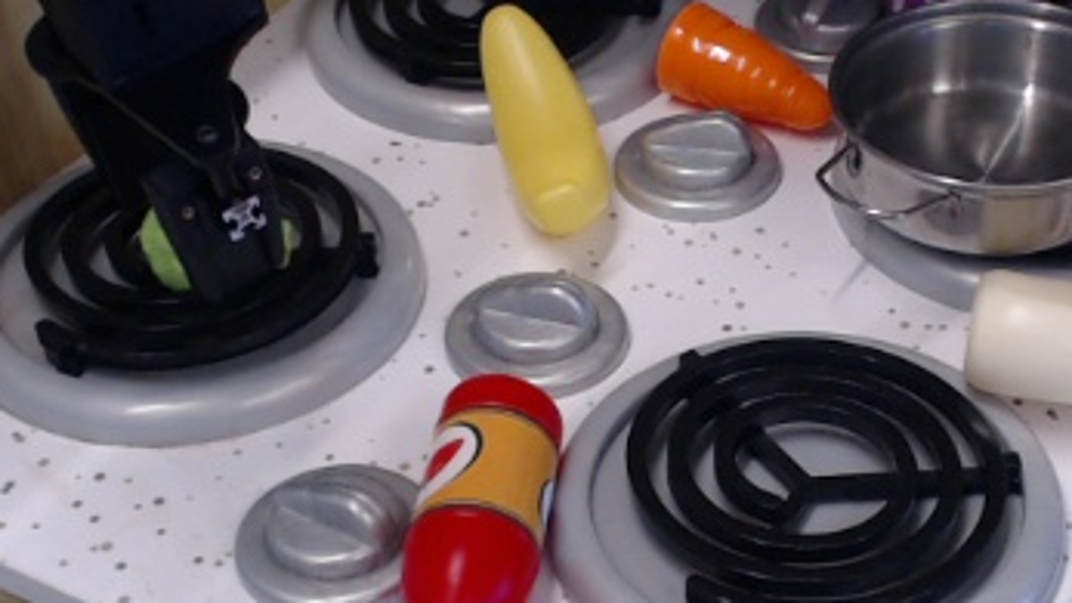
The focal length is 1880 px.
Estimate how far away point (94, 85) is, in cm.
47.3
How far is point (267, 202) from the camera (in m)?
0.490
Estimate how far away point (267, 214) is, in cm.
49.6
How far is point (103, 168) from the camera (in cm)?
53.3
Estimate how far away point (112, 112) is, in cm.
52.3
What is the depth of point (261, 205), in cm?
48.9
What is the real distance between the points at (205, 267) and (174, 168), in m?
0.030
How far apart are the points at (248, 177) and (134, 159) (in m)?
0.076
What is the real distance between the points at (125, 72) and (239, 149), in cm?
3.3
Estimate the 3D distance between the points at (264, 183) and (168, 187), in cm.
2.6
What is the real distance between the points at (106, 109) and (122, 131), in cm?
0.8
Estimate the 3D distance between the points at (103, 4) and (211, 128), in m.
0.038
